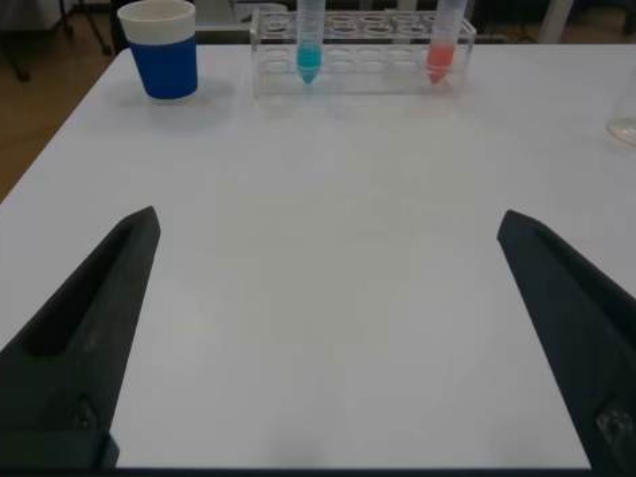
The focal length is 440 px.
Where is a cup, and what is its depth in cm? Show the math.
Position in the image: (166, 69)
Edges: (132, 52), (195, 49)
Apparent span = √((195 − 132)² + (52 − 49)²) = 63 px
Actual span ≈ 6.4 cm
Depth = focal length × actual span / apparent span = 440 × 6.4 / 63 = 44.7 cm
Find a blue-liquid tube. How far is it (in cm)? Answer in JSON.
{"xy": [309, 20], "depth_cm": 44.9}
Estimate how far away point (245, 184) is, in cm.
37.5
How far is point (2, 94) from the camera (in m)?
2.13
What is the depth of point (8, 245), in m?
0.32
